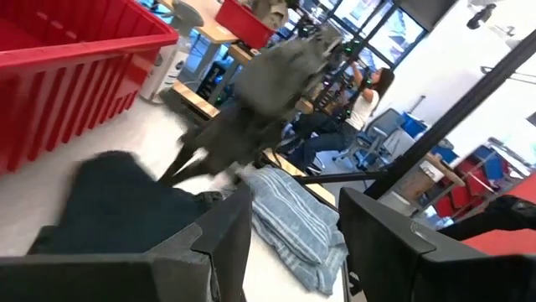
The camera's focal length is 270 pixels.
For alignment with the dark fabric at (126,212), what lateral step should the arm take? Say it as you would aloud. Ten inches to the left.
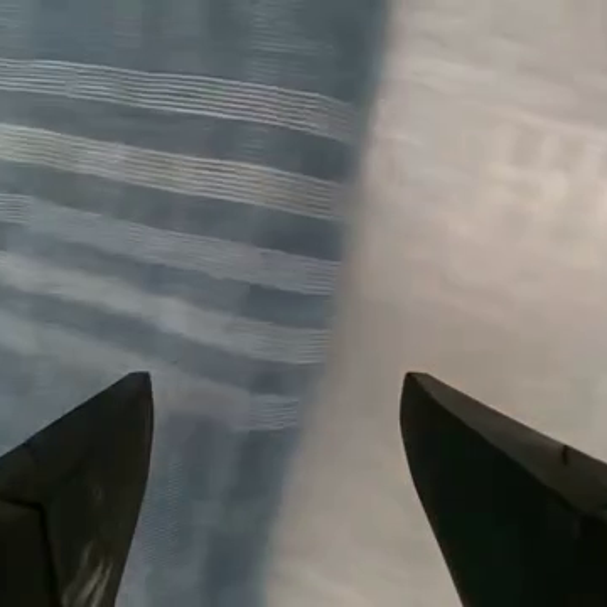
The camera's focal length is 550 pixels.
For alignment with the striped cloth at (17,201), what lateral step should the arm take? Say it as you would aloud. Three inches to the left.
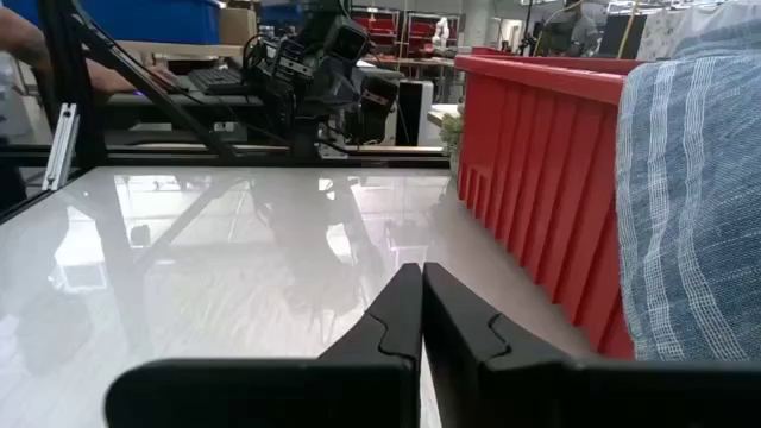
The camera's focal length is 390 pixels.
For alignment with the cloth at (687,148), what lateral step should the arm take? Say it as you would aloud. Five inches to the right.
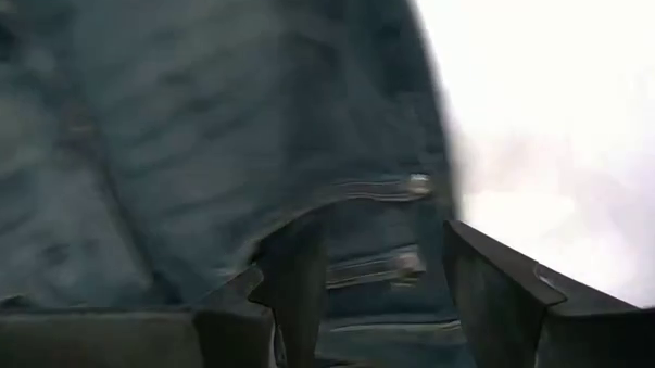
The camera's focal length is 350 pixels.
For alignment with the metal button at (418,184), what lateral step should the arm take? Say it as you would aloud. One inch to the right.
